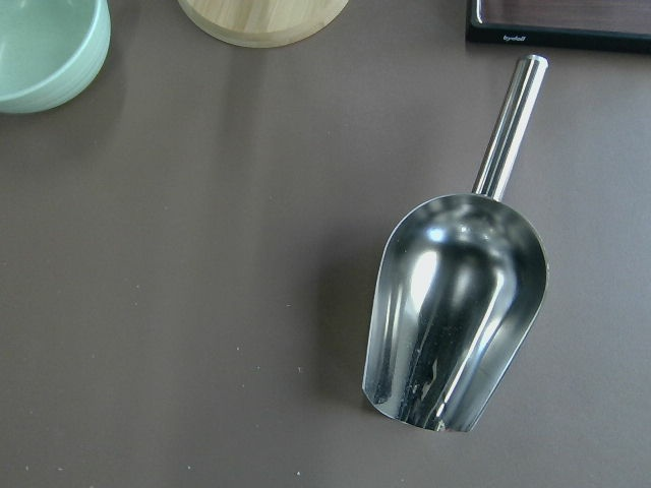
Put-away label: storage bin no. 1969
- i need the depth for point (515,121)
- Approximately 283 mm
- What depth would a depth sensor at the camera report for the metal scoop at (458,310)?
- Approximately 291 mm
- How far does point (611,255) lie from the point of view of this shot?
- Approximately 316 mm
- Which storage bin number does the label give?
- The label gives storage bin number 1969.
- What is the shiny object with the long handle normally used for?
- It is normally used for scooping up loose dry things such as ice, flour or grain.
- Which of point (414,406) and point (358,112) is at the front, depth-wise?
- Point (414,406)
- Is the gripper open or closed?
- No gripper is visible in the photo, so I can't tell whether it is open or closed.
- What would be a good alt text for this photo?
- A shiny metal scoop lies on a dark brown surface, with parts of a pale green bowl, a round wooden object and a dark tray along the top edge.
